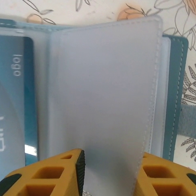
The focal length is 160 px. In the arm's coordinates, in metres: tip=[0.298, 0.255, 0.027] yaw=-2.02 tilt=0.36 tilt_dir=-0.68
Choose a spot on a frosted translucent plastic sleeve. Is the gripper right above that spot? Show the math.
Frosted translucent plastic sleeve: pixel (102, 90)
Going straight down, the gripper lands at: (103, 156)
Error right in the image ~ -0.002 m
Error up in the image ~ 0.039 m
Image right, in the arm's axes = (cos(yaw), sin(yaw)) = (cos(-2.02), sin(-2.02)) = (-0.434, -0.901)
Image up, in the arm's axes = (-sin(yaw), cos(yaw)) = (0.901, -0.434)
Move = error right * image right + error up * image up = -0.002 * (-0.434, -0.901) + 0.039 * (0.901, -0.434) = (0.036, -0.015) m
Target = tip + move = (0.298, 0.255) + (0.036, -0.015) = (0.334, 0.240) m
Length of the move = sqrt(0.036**2 + (-0.015)**2) = 0.039 m
Lined up (within 0.02 m)? 0.039 >= 0.02, so no
